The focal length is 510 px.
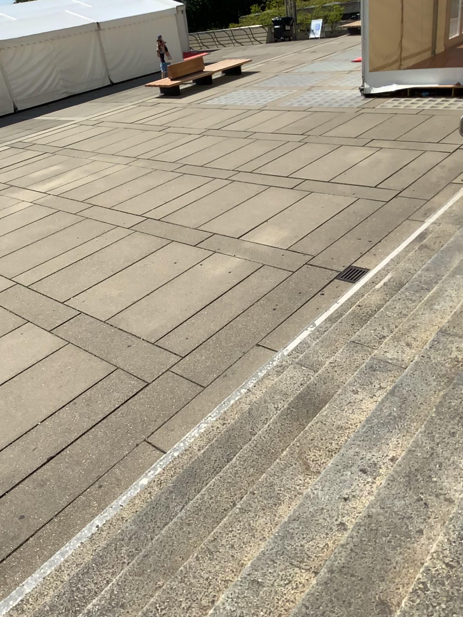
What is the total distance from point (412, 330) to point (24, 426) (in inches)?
115

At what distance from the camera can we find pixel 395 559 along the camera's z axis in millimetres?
1771

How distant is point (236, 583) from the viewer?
1.97m

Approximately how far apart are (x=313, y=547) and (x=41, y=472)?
222cm

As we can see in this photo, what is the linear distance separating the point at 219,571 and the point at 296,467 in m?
0.65

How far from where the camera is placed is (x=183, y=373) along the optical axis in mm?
4242

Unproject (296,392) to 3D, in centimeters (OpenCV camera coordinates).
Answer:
(44, 60, 337)

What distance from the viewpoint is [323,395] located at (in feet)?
10.3

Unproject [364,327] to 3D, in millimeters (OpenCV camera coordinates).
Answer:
(986, 192, 3771)

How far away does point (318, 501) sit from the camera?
7.18ft

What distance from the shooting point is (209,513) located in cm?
251

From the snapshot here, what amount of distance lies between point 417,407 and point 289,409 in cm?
91

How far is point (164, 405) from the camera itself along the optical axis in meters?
3.91

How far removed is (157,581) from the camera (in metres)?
2.27

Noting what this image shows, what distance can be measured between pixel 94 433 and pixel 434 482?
2.53 meters

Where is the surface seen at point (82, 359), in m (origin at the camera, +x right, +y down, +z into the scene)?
(-1.32, 0.51, 4.56)

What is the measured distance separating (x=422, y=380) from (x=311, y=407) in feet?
2.26

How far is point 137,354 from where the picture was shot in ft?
15.1
